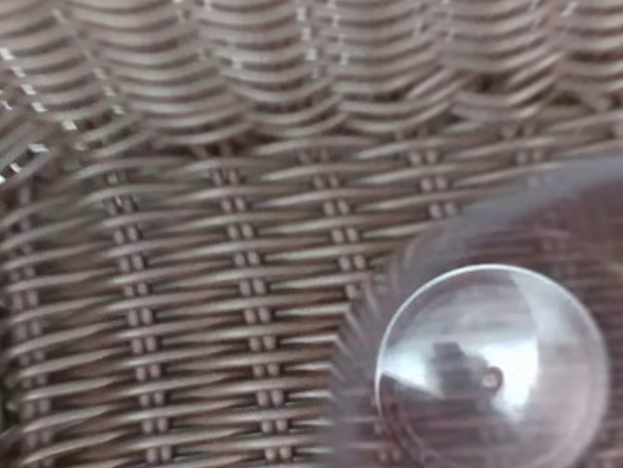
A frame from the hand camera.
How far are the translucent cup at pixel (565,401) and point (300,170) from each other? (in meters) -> 0.073 meters.
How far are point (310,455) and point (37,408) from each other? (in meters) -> 0.059 meters.
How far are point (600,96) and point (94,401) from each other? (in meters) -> 0.123 meters.
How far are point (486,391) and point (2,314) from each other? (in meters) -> 0.104 meters.
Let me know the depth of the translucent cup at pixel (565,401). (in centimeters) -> 21.5 centimeters.
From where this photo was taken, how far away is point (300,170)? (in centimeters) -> 21.6 centimeters.
